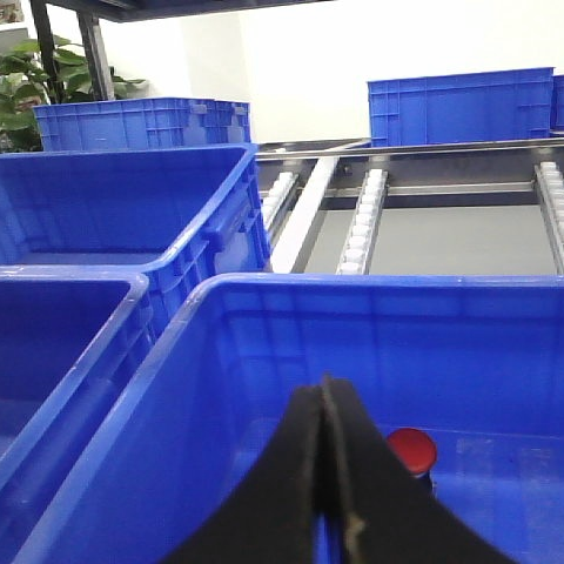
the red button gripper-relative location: 6.9cm right, 19.4cm down, 23.9cm forward
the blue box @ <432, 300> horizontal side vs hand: Right
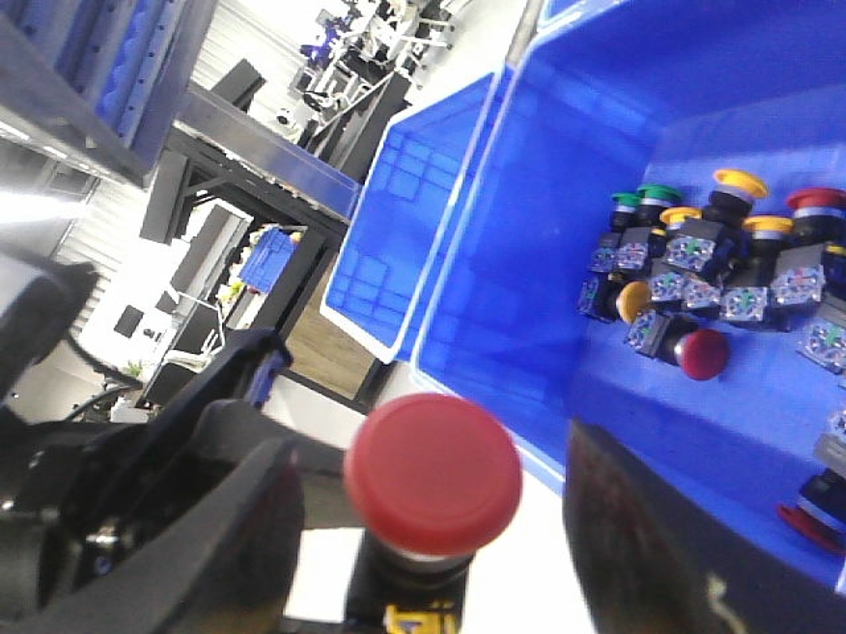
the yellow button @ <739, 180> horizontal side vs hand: Right
